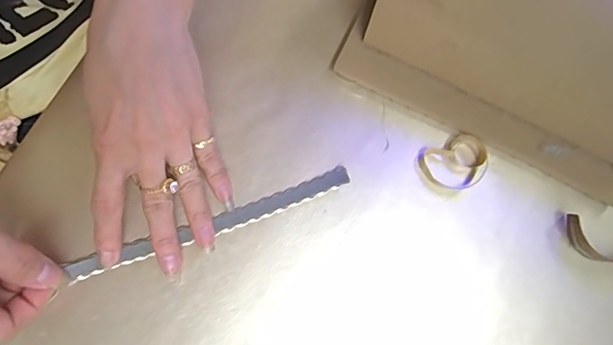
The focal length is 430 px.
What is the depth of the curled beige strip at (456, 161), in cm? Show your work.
Edge pixels: (415, 163), (488, 163)
Real span: about 4.9 cm
Apparent span = 488 - 415 = 73 px
Distance = focal length * real span / apparent span = 430 * 4.9 / 73 = 28.9 cm
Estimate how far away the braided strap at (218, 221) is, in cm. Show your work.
Edge pixels: (66, 276), (349, 175)
Real span: about 19.4 cm
Apparent span = sqrt((349 - 66)^2 + (276 - 175)^2) = 300 px
Distance = focal length * real span / apparent span = 430 * 19.4 / 300 = 27.8 cm
